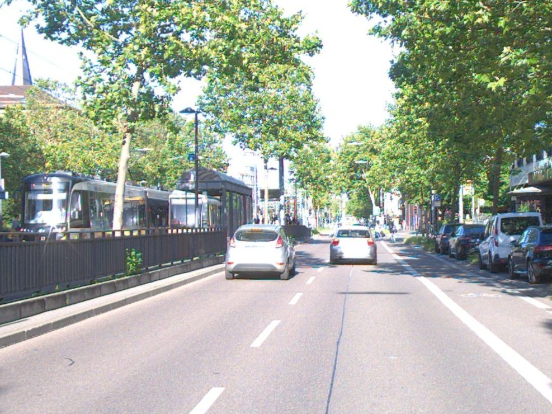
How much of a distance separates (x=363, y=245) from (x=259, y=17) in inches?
505

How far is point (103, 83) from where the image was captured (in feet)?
74.2

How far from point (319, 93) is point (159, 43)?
128ft

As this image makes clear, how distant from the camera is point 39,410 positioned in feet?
24.5

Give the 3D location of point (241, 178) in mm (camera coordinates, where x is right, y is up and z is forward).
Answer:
(-1549, 1234, 41764)

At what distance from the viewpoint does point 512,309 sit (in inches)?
618

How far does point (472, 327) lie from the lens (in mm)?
13035

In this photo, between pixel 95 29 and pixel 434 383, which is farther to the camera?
pixel 95 29

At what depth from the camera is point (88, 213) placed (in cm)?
4044

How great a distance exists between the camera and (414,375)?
8895 mm

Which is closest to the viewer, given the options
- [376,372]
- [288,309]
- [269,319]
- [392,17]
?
[376,372]

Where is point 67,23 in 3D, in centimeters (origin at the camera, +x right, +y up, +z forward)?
(-552, 468, 2509)

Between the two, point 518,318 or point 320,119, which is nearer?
point 518,318

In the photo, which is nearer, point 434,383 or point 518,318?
point 434,383

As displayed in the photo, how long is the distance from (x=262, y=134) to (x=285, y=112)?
1.89m

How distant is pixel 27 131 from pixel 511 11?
60832 millimetres

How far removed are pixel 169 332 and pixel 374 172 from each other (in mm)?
60716

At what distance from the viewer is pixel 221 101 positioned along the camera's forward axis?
188 ft

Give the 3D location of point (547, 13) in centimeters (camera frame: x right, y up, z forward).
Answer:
(490, 333, 1595)

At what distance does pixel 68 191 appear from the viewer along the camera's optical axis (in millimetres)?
39428

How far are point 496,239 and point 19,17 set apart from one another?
48.9ft

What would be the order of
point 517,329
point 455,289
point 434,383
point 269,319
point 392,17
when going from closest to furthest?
point 434,383 → point 517,329 → point 269,319 → point 392,17 → point 455,289

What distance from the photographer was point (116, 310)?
15645mm
